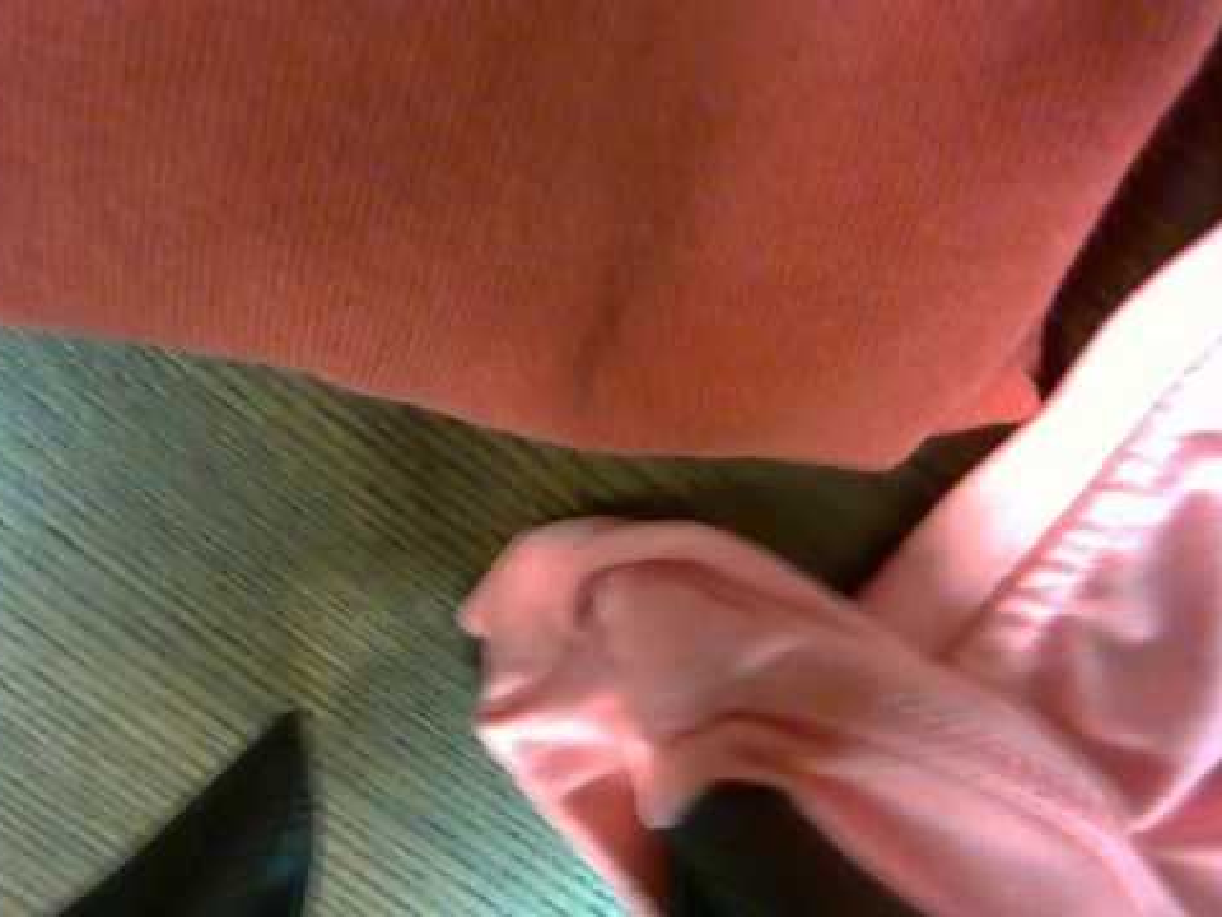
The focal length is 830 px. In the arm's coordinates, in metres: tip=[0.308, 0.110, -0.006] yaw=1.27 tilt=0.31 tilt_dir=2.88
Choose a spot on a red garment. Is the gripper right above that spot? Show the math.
Red garment: at (619, 225)
Where the gripper would land: (486, 739)
Gap right in the image ≈ 0.010 m
Gap up in the image ≈ 0.055 m
Image right, in the arm's axes = (cos(yaw), sin(yaw)) = (cos(1.27), sin(1.27)) = (0.296, 0.955)
Image up, in the arm's axes = (-sin(yaw), cos(yaw)) = (-0.955, 0.296)
Move = gap right · image right + gap up · image up = 0.010 · (0.296, 0.955) + 0.055 · (-0.955, 0.296) = (-0.050, 0.026) m
Target = tip + move = (0.308, 0.110) + (-0.050, 0.026) = (0.258, 0.136) m
Length of the move = √((-0.050)² + 0.026²) = 0.056 m
Lined up (within 0.02 m)? 0.056 ≥ 0.02, so no
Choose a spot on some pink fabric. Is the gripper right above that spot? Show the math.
Pink fabric: at (1019, 722)
Where the gripper would land: (486, 739)
Gap right in the image ≈ 0.059 m
Gap up in the image ≈ 0.006 m
Image right, in the arm's axes = (cos(yaw), sin(yaw)) = (cos(1.27), sin(1.27)) = (0.296, 0.955)
Image up, in the arm's axes = (-sin(yaw), cos(yaw)) = (-0.955, 0.296)
Move = gap right · image right + gap up · image up = 0.059 · (0.296, 0.955) + 0.006 · (-0.955, 0.296) = (0.012, 0.058) m
Target = tip + move = (0.308, 0.110) + (0.012, 0.058) = (0.320, 0.168) m
Length of the move = √(0.012² + 0.058²) = 0.059 m
Lined up (within 0.02 m)? 0.059 ≥ 0.02, so no
